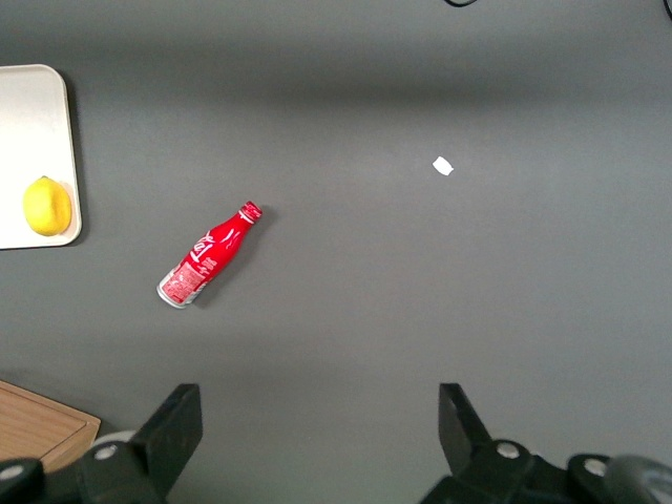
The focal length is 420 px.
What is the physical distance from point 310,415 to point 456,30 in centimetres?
58.0

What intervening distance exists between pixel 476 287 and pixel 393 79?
0.313 meters

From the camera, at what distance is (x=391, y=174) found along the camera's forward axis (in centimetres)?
58.1

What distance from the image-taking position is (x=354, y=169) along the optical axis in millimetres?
580

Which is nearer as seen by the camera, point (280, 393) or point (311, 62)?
point (311, 62)

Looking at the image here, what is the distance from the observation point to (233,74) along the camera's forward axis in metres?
0.563

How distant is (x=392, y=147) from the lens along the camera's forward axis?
1.892 feet

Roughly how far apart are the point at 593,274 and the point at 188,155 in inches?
23.40

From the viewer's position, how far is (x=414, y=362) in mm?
614

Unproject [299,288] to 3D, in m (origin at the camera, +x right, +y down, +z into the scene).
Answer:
(-0.061, 0.056, 0.599)

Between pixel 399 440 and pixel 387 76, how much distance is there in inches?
20.81

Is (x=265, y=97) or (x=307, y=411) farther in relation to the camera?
(x=307, y=411)

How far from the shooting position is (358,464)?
0.637m

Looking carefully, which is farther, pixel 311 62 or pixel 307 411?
pixel 307 411

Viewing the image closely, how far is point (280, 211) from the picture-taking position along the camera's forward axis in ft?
1.919

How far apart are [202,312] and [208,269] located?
0.282ft

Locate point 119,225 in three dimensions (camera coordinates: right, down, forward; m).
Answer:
(-0.312, -0.033, 0.586)

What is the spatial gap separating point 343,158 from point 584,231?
0.353 metres

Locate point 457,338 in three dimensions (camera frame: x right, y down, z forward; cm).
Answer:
(16.8, 13.1, 60.9)

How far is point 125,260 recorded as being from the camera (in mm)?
591

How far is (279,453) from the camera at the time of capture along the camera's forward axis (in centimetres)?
63.5
